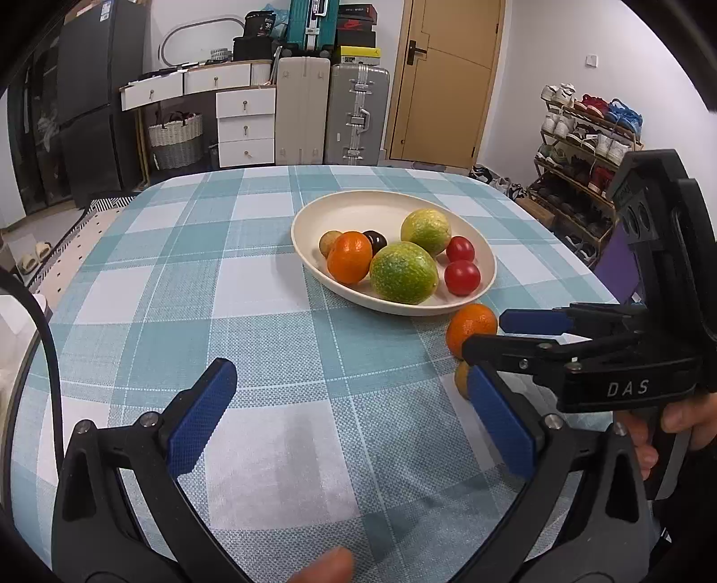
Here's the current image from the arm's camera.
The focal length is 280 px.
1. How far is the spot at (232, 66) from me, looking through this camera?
Approximately 106.2 centimeters.
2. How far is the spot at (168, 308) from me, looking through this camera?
Approximately 18.9 centimeters.
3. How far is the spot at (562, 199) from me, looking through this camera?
Approximately 129.0 centimeters.
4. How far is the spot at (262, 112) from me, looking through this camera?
Approximately 129.5 centimeters.
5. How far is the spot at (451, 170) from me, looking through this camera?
Approximately 219.9 centimeters.
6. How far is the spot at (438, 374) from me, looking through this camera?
Approximately 17.4 centimeters.
